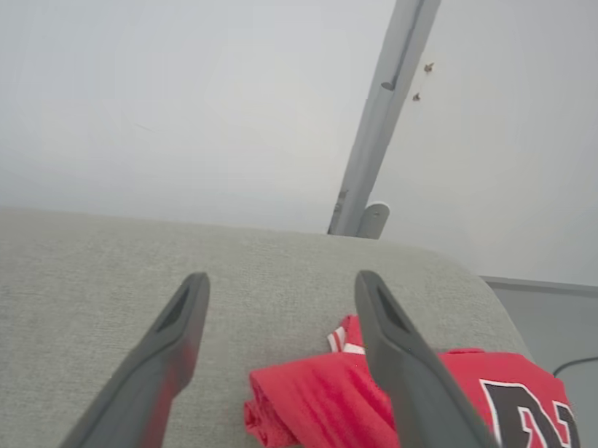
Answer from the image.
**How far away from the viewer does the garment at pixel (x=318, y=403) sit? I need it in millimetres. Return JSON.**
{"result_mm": 207}

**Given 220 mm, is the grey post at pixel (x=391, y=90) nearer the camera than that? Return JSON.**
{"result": false}

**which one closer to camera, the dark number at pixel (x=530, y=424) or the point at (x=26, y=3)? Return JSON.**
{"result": "dark number at pixel (x=530, y=424)"}

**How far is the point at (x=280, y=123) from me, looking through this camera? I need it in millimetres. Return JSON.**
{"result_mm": 460}

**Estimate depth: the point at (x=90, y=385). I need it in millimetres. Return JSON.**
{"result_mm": 228}

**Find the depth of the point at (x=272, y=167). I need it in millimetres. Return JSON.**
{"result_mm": 502}

